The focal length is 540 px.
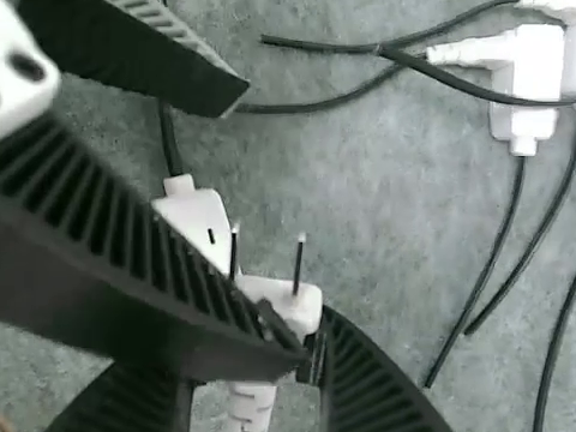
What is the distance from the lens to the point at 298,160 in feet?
0.812

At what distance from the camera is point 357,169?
25.6 centimetres

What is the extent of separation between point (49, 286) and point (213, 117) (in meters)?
0.084

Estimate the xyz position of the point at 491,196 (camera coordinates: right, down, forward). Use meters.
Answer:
(0.105, -0.010, 0.279)

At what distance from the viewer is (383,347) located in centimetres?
26.9

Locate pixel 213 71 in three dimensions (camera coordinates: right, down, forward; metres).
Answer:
(-0.019, -0.036, 0.136)

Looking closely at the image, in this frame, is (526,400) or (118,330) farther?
(526,400)

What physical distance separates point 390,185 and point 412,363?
0.302 ft

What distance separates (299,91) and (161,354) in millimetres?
181

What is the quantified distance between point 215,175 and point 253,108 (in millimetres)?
34

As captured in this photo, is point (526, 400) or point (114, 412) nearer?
point (114, 412)

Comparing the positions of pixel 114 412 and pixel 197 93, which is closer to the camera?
pixel 114 412

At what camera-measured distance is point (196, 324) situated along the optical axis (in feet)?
0.260

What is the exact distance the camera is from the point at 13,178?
7.0 cm

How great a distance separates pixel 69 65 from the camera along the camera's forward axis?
126 millimetres

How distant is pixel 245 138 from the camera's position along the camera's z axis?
0.788 ft

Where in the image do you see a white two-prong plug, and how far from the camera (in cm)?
[286,298], 11.0 cm

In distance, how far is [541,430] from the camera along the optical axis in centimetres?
29.6
